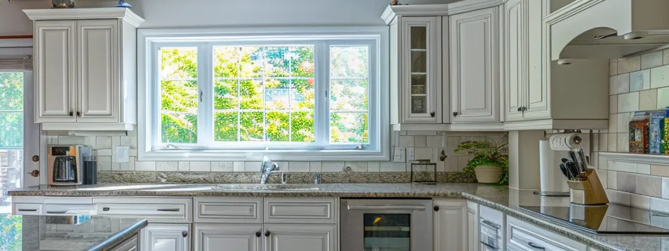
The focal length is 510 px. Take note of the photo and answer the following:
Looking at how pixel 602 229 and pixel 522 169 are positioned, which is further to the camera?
pixel 522 169

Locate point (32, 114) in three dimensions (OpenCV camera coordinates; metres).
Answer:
(-2.42, -0.09, 3.82)

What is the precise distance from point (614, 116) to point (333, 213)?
1.62m

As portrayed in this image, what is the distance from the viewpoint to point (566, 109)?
285 cm

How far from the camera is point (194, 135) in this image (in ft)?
12.9

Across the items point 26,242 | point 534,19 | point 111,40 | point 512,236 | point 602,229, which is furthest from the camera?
point 111,40

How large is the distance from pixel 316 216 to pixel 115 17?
6.67ft

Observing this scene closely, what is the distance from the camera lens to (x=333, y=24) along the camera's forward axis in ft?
13.1

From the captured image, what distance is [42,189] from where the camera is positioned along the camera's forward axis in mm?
3290

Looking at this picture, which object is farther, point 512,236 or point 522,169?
point 522,169

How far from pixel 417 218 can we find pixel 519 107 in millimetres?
897

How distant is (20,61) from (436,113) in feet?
10.6

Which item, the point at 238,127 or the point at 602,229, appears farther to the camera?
the point at 238,127

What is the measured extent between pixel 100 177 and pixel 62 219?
2.06 metres

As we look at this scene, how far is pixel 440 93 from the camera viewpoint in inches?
143

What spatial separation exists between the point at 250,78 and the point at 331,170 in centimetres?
97

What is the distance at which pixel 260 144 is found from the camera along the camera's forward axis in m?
3.94

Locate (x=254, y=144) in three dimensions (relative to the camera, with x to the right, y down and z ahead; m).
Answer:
(-0.65, 0.15, 3.94)

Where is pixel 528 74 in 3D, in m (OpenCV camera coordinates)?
(1.09, -0.28, 3.07)

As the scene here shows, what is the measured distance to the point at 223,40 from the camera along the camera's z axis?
13.0ft

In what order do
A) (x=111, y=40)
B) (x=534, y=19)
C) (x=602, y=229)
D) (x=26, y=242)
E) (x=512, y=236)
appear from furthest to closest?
1. (x=111, y=40)
2. (x=534, y=19)
3. (x=512, y=236)
4. (x=602, y=229)
5. (x=26, y=242)

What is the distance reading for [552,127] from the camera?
9.33 ft

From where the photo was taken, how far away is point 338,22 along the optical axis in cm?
398
